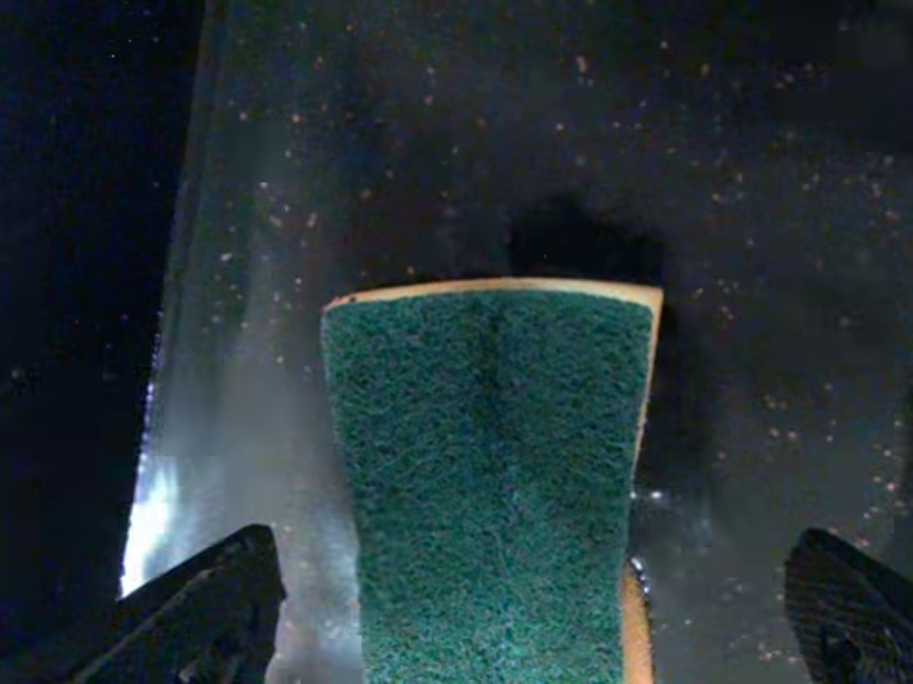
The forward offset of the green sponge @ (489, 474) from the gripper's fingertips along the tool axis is 0.015 m.
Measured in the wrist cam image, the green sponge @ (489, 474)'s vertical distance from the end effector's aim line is 0.005 m up.
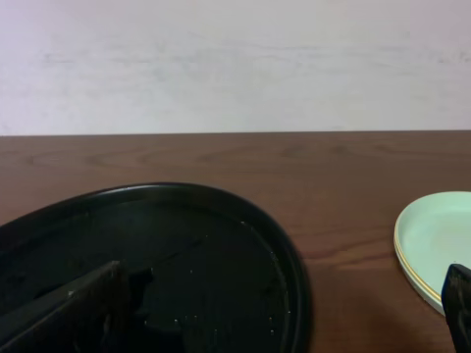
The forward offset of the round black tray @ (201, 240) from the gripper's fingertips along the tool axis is 0.227 m.
